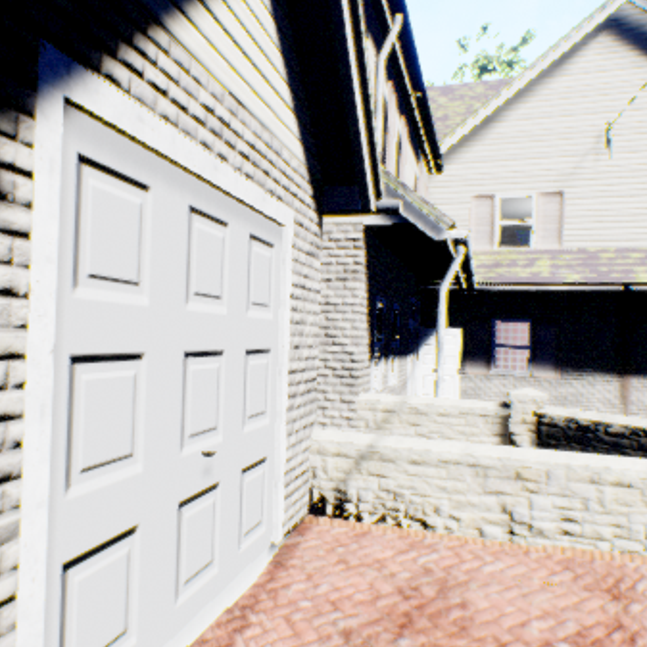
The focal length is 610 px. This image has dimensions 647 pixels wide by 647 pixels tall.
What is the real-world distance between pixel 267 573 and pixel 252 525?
67 cm

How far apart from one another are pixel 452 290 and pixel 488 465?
11741 mm

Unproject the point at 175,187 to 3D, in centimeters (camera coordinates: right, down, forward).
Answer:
(-89, -80, 355)

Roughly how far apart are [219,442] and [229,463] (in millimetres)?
269

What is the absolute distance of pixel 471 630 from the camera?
4.63 metres

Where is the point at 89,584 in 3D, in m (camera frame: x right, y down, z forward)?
(-1.12, 1.25, 2.79)

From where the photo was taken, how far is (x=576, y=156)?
17.9 m

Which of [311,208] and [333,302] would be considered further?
[333,302]

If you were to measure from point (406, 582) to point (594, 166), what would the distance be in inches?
609

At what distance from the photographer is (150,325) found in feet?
10.8

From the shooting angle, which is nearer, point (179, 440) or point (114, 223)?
point (114, 223)

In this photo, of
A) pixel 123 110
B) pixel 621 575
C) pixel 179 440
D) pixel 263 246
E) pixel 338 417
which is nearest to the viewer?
pixel 123 110

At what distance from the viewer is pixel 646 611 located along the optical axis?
4.99 metres

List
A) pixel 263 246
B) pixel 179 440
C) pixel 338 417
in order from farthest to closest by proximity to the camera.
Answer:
pixel 338 417 > pixel 263 246 > pixel 179 440

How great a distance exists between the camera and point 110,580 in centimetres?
297

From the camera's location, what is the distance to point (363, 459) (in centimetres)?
637

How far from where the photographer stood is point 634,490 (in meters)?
5.82

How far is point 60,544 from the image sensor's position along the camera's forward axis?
8.45ft

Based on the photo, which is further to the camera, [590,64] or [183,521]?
[590,64]

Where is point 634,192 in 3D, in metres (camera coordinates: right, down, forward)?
(8.03, -3.44, 17.55)

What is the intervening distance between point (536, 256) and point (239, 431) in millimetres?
14826

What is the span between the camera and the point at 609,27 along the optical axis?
1781cm

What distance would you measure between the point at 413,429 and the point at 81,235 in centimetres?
688
